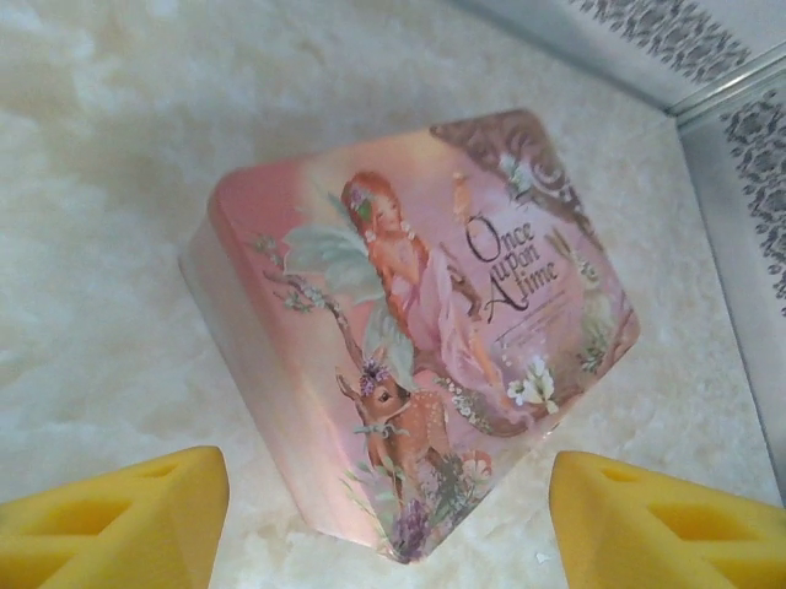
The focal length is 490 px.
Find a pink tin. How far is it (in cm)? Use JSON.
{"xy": [418, 319], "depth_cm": 22.8}
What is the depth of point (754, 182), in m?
0.676
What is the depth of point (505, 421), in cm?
24.3
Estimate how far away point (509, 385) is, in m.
0.252
